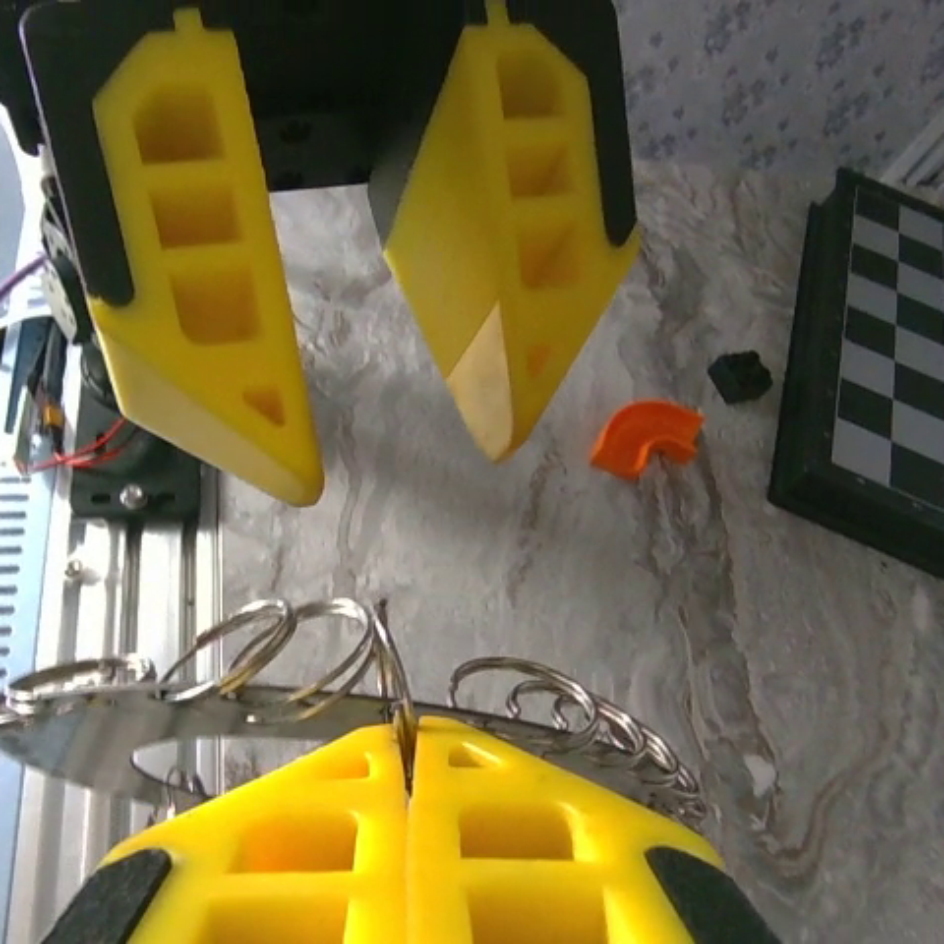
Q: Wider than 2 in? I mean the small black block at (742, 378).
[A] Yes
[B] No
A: B
